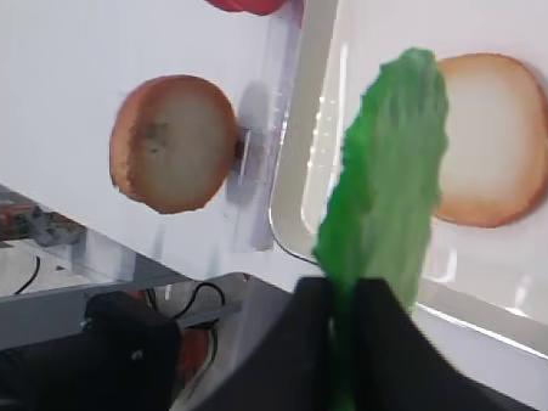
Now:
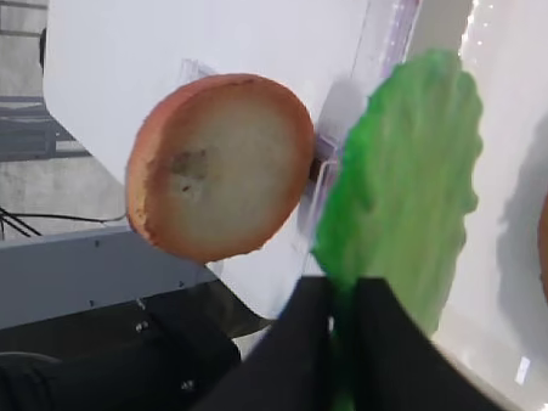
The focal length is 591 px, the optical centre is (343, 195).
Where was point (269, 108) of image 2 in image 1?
[206, 99]
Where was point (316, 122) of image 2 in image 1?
[236, 113]
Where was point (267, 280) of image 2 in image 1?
[203, 247]
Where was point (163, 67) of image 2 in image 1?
[96, 103]
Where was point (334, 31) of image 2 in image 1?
[243, 52]
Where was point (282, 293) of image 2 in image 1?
[217, 259]
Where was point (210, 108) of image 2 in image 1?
[168, 94]
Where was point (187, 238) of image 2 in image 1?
[154, 190]
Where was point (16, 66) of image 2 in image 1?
out of view
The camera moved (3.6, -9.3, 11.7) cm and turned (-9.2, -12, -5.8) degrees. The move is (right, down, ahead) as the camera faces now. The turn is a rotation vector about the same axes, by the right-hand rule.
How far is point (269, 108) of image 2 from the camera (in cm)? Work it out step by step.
In image 1: (206, 99)
Lens distortion: small
Without the rotation = (206, 99) rotated by (9.2, 12, 5.8) degrees = (345, -6)
Disparity in y = -6 - 108 = -114 px
Pixels from centre = -6 - 195 = -201 px
Depth = (focal length * move down - pixels from centre * move ahead) / disparity = (591 * (-9.3) - (-201) * 11.7) / (-114) = (-5496.3 - (-2351.7)) / (-114) = -3144.6 / (-114) = 27.6 cm
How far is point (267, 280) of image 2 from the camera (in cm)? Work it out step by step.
In image 1: (203, 247)
Lens distortion: small
Without the rotation = (203, 247) rotated by (9.2, 12, 5.8) degrees = (330, 144)
Disparity in y = 144 - 280 = -136 px
Pixels from centre = 144 - 195 = -51 px
Depth = (focal length * move down - pixels from centre * move ahead) / disparity = (591 * (-9.3) - (-51) * 11.7) / (-136) = (-5496.3 - (-596.7)) / (-136) = -4899.6 / (-136) = 36.0 cm
